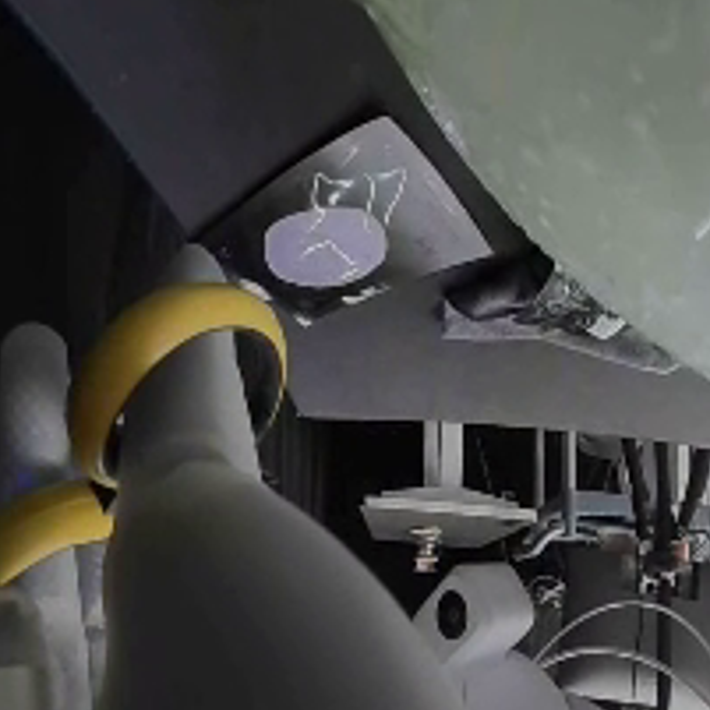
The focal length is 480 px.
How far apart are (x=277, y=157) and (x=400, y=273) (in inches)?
4.81

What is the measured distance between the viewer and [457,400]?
595mm

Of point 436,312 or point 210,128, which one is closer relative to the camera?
point 210,128

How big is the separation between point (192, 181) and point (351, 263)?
0.415ft

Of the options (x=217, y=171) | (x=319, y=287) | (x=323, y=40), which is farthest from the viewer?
(x=319, y=287)

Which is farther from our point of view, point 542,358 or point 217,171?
point 542,358

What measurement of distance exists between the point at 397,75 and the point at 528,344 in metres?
0.266

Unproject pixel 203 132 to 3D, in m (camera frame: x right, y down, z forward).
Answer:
(-0.083, -0.112, 0.282)

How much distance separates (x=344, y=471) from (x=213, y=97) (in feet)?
7.923

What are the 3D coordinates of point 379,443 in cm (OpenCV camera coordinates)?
(13.5, 37.1, 261.3)

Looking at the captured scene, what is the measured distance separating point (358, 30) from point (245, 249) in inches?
6.80

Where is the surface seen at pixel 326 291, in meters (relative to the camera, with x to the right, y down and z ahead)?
(-0.022, -0.042, 0.410)

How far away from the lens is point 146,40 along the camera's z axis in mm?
230

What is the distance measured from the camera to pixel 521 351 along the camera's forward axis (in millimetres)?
471

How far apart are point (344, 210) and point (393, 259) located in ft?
0.180

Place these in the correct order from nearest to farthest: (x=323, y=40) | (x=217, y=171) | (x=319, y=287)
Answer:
1. (x=323, y=40)
2. (x=217, y=171)
3. (x=319, y=287)

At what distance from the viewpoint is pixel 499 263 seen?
356 millimetres

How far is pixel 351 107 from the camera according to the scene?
27.0cm

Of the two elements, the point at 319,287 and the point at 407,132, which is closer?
the point at 407,132

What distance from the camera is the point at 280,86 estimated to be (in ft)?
0.853

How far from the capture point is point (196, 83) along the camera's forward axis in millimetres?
254

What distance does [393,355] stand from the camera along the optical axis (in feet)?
1.642

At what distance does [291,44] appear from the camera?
240 mm
